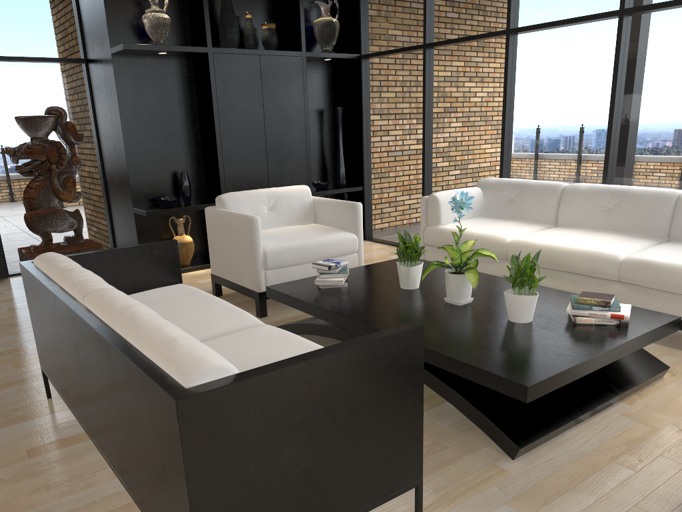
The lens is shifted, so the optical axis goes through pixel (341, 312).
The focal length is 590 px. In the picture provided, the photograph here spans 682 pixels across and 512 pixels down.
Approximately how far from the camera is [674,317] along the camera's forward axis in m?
2.99

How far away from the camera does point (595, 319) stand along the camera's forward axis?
9.58 ft

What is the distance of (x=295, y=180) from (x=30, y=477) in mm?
4464

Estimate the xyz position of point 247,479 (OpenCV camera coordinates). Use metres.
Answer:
(-0.25, 0.44, 1.55)

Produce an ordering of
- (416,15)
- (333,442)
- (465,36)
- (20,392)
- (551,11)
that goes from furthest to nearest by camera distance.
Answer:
(416,15), (465,36), (551,11), (20,392), (333,442)

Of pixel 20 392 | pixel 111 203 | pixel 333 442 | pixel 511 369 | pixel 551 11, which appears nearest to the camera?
pixel 333 442

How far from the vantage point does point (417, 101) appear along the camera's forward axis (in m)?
5.98

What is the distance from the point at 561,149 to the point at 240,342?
359cm

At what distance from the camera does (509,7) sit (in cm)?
486

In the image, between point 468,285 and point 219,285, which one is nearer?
point 468,285

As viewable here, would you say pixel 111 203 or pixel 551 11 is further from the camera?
pixel 111 203

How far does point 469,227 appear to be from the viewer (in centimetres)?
468

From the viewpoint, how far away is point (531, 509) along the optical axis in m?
2.12

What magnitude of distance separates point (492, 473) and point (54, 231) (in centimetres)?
486

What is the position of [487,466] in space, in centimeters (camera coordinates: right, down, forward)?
(60, 63, 240)

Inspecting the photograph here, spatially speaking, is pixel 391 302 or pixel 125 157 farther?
pixel 125 157

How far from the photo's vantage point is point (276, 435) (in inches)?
61.9

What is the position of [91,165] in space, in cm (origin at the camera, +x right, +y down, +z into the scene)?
(-262, -155, 617)

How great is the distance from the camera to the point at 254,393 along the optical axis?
4.92ft

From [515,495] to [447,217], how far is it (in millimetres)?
3009

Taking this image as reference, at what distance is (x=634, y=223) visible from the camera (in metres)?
4.08

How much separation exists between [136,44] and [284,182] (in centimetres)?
190

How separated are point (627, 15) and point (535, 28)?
737 millimetres
